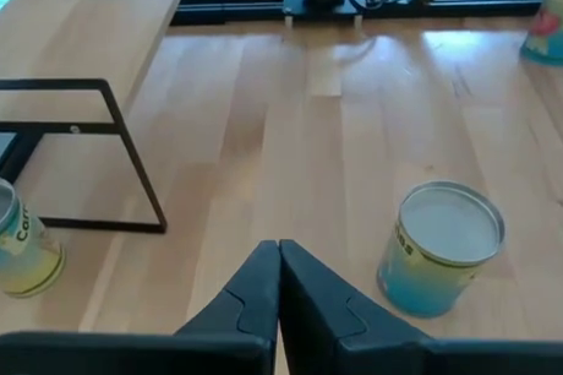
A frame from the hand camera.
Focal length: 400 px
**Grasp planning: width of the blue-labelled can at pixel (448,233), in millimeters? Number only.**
63

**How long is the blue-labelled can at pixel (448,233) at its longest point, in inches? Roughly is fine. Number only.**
4

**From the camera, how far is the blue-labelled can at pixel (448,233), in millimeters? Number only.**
270

